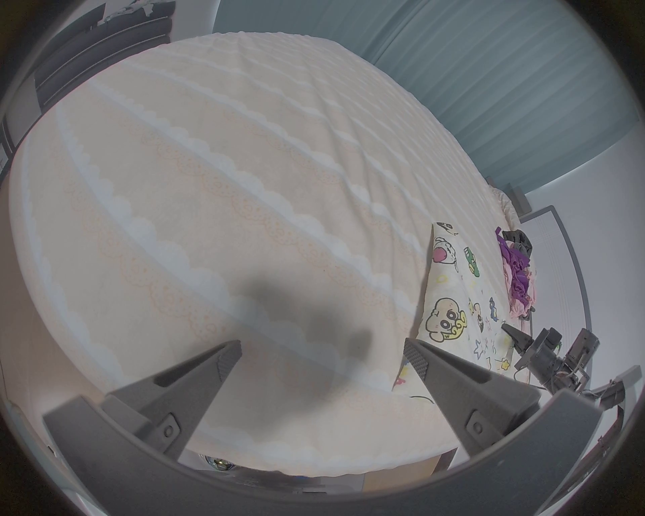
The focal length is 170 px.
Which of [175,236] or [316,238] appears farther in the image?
[316,238]

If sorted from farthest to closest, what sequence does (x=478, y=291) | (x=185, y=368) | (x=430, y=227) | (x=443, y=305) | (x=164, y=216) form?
1. (x=430, y=227)
2. (x=478, y=291)
3. (x=443, y=305)
4. (x=164, y=216)
5. (x=185, y=368)

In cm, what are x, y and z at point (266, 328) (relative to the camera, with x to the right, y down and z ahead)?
(-3.3, 4.2, 9.8)

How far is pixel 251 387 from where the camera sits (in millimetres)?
83

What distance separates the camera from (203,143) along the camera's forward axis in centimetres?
11.3

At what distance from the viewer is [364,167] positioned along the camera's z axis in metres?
0.20

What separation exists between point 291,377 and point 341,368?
0.04m

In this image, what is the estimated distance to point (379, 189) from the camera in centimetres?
19.4

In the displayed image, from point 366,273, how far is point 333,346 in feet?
0.22

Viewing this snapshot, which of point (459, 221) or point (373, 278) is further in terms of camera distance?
point (459, 221)

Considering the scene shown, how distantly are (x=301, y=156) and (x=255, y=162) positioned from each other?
0.05 m

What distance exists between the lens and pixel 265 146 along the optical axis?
5.51 inches

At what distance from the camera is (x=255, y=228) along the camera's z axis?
114 mm

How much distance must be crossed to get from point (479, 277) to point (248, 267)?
0.27 m

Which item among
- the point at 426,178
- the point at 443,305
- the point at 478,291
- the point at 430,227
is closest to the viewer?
the point at 443,305

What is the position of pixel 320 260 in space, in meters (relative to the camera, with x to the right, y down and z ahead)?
(-0.001, 0.001, 0.130)

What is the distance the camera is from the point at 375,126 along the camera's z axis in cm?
25.7

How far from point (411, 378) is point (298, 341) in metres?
0.11

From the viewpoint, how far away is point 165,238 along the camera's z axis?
8.5 centimetres

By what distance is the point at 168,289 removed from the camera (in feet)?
0.26

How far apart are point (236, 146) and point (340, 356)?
0.617 feet

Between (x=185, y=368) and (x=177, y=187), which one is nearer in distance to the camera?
(x=185, y=368)

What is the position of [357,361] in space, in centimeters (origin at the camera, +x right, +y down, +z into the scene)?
(2.6, 7.7, 11.6)
